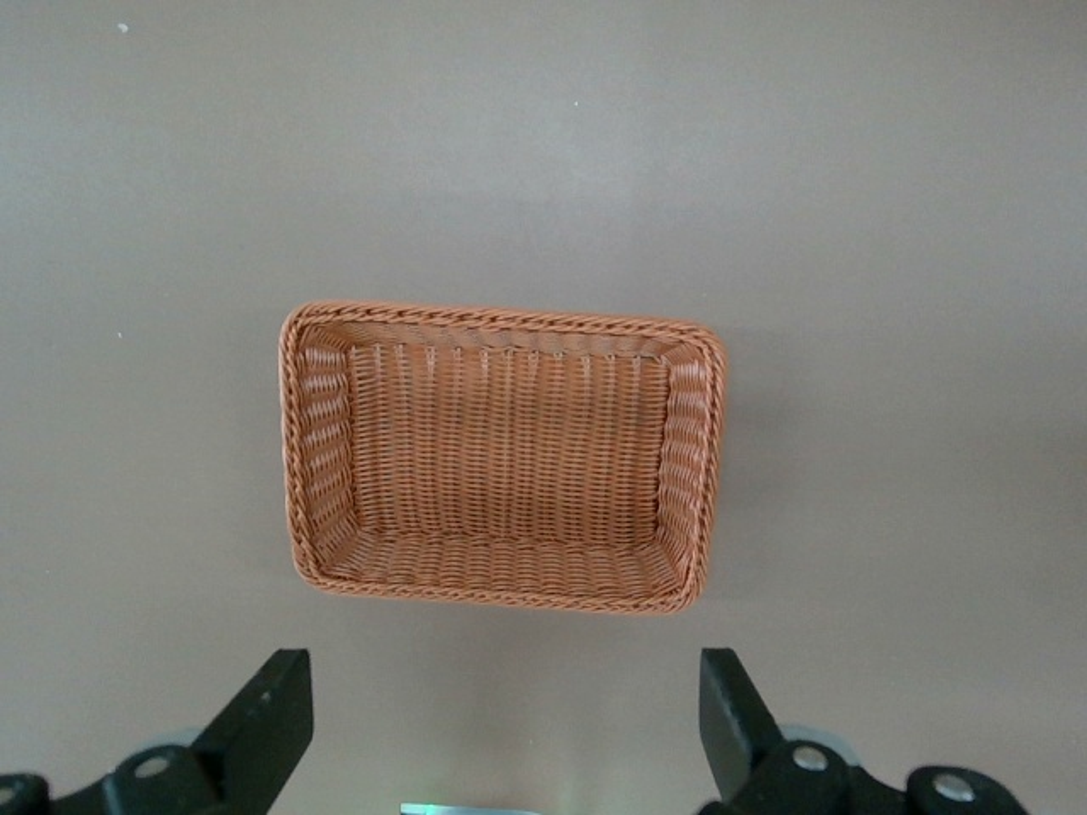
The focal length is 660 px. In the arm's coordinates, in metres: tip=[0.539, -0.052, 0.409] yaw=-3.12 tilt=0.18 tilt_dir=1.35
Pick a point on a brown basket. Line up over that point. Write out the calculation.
Brown basket: at (503, 457)
Where the gripper would land: (556, 365)
Error right in the image ≈ -0.048 m
Error up in the image ≈ -0.081 m
Image right, in the arm's axes = (cos(yaw), sin(yaw)) = (cos(-3.12), sin(-3.12)) = (-1.000, -0.022)
Image up, in the arm's axes = (-sin(yaw), cos(yaw)) = (0.022, -1.000)
Move = error right * image right + error up * image up = -0.048 * (-1.000, -0.022) + (-0.081) * (0.022, -1.000) = (0.046, 0.082) m
Target = tip + move = (0.539, -0.052) + (0.046, 0.082) = (0.585, 0.030) m
Length of the move = sqrt(0.046^2 + 0.082^2) = 0.094 m
Lined up before the move (within 0.02 m)? 0.094 >= 0.02, so no
